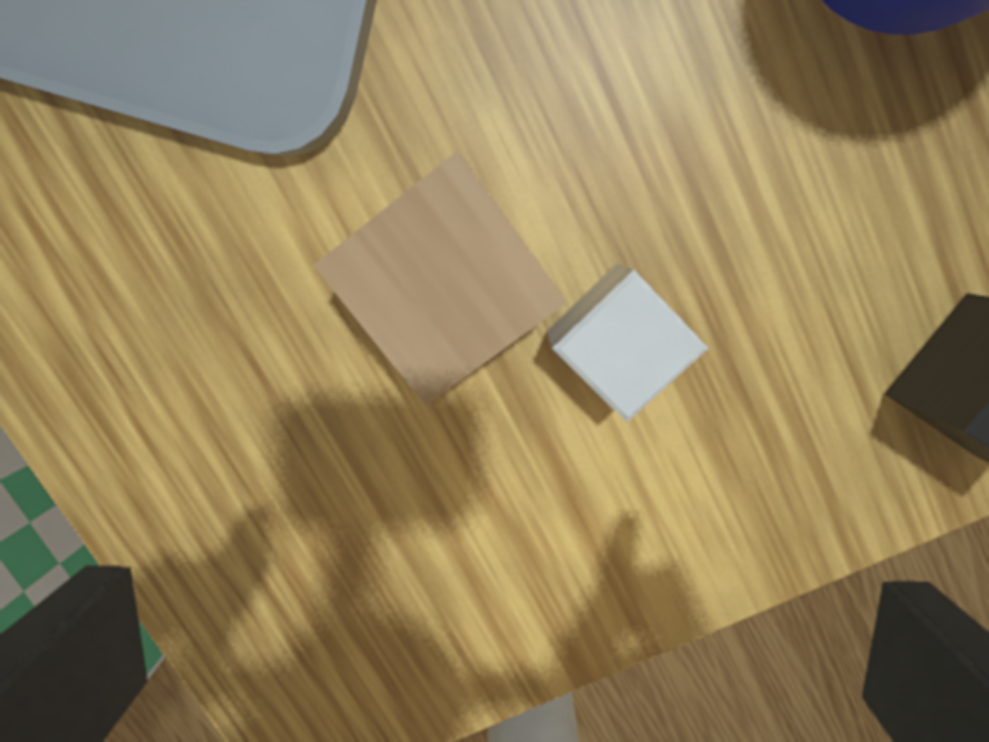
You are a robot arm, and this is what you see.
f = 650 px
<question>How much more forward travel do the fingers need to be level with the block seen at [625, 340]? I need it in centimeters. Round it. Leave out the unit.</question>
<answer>9</answer>
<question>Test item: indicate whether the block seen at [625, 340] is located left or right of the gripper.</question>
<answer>right</answer>
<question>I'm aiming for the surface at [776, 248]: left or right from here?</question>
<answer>right</answer>
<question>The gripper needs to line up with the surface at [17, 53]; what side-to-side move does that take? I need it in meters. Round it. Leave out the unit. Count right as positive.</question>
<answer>-0.14</answer>
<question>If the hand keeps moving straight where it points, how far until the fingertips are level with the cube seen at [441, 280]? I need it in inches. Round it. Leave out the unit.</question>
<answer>3</answer>
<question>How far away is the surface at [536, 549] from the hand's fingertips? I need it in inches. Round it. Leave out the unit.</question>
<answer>5</answer>
